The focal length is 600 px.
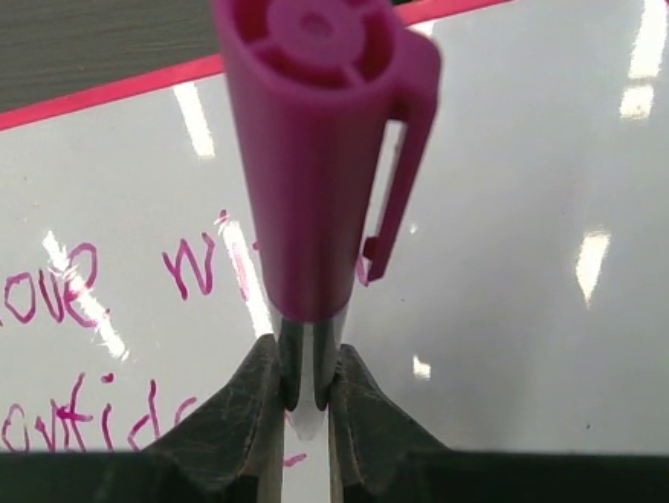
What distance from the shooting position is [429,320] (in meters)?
0.180

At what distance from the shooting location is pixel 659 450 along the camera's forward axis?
0.544 feet

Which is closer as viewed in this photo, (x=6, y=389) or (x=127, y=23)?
(x=6, y=389)

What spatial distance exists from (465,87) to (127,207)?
0.387 feet

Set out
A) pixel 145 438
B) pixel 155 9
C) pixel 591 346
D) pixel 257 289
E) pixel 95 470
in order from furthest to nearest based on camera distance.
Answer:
1. pixel 155 9
2. pixel 145 438
3. pixel 257 289
4. pixel 591 346
5. pixel 95 470

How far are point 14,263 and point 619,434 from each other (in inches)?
8.57

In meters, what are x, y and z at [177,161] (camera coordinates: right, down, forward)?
(-0.051, -0.029, 0.197)

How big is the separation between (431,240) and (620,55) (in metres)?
0.067

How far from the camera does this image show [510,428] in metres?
0.177

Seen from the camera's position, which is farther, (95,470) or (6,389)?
(6,389)

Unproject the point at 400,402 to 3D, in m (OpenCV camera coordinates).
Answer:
(0.021, 0.048, 0.187)

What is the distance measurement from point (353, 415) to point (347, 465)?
0.066 feet

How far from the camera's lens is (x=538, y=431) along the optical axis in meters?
0.175

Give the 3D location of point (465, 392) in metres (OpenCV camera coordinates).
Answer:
(0.039, 0.043, 0.180)

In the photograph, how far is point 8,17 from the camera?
2.016 feet

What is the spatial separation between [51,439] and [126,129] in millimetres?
132

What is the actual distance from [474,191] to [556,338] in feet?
0.156

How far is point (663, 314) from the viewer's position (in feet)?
0.525

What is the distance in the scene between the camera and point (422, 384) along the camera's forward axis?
7.22 inches

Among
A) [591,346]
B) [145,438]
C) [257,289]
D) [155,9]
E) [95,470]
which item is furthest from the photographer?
[155,9]

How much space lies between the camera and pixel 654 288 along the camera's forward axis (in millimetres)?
159

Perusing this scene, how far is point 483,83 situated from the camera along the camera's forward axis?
163 millimetres

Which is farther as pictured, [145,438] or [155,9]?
[155,9]
